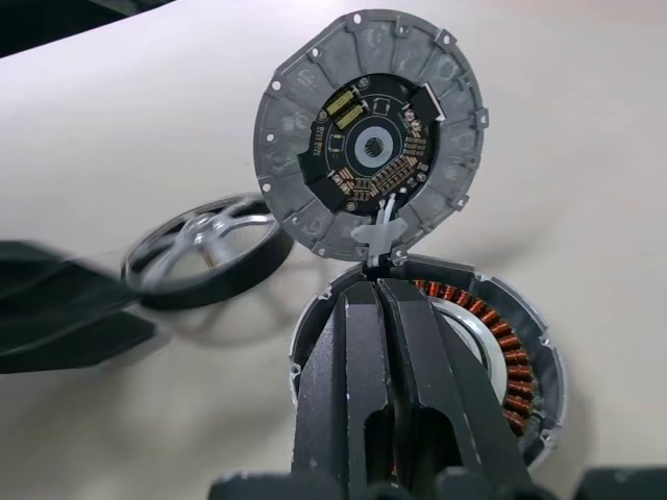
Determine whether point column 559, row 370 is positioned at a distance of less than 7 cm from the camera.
nope
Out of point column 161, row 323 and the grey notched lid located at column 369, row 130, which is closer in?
the grey notched lid located at column 369, row 130
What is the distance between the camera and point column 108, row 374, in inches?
7.4 in
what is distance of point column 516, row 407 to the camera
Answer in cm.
13.7 cm
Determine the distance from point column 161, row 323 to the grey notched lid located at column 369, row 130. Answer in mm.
137 mm
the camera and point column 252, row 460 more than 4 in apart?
yep
